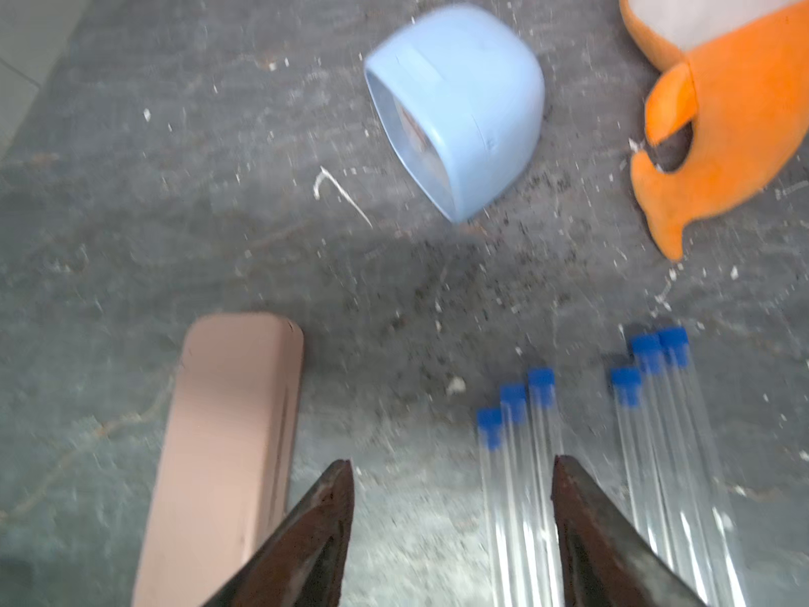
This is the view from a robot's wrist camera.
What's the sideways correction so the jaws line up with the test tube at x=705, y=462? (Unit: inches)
right: 5.7 inches

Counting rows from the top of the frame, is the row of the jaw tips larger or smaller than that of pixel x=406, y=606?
smaller

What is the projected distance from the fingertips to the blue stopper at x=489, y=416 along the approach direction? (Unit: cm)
9.2 centimeters

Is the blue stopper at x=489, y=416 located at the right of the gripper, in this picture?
yes

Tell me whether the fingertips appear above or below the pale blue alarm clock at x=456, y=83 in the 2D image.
below

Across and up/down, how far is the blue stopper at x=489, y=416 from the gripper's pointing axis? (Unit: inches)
right: 0.9 inches / down: 2.8 inches

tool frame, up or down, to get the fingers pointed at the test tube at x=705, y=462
down

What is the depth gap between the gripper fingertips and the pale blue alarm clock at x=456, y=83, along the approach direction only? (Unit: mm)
128 millimeters

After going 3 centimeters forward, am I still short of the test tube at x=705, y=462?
yes

